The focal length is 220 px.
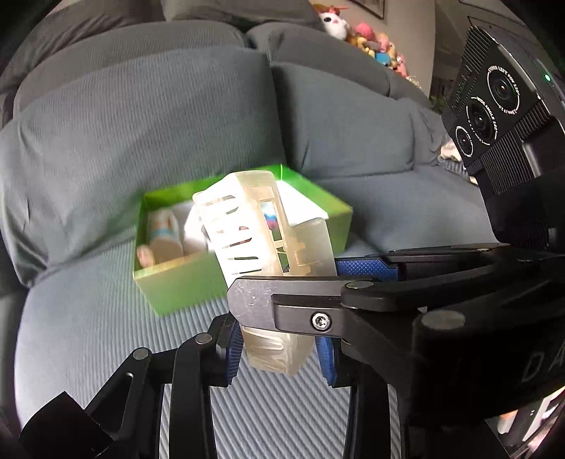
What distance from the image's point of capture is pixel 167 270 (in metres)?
0.183

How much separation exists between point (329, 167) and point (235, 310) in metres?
0.557

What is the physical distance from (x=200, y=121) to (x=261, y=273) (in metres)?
0.338

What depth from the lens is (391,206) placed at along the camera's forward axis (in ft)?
1.594

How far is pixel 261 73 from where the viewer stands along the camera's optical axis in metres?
0.353

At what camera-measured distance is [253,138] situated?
15.14 inches

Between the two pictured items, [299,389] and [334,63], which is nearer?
[299,389]

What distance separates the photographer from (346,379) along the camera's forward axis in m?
0.064

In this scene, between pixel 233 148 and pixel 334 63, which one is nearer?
pixel 233 148

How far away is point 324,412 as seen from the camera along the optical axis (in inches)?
5.80

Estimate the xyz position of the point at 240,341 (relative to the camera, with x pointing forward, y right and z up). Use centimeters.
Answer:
(8.9, -1.7, -4.5)

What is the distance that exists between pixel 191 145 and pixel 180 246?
0.571ft

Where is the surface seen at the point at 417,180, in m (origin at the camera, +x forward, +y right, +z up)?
(0.696, 0.530, 0.231)

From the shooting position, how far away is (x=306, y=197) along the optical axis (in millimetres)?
364

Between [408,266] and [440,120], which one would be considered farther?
[440,120]

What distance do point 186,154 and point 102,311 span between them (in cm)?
27.7

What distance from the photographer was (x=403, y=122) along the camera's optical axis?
0.677 metres
